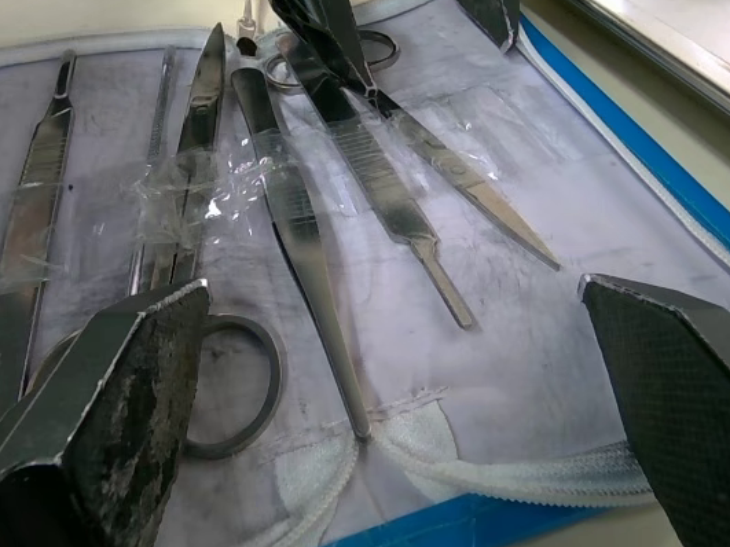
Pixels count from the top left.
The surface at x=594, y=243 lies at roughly 11.3 cm from the camera.
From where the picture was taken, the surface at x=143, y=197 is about 12.3 cm away.
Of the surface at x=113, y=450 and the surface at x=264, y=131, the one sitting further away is the surface at x=264, y=131.
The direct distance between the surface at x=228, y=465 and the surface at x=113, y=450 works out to 2.8 cm.
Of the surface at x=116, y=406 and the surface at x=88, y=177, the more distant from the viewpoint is the surface at x=88, y=177.
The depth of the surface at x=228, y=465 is 8.6 cm.
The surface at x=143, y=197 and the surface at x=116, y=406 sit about 7.4 cm from each other.
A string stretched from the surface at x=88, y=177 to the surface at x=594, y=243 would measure 11.8 cm.
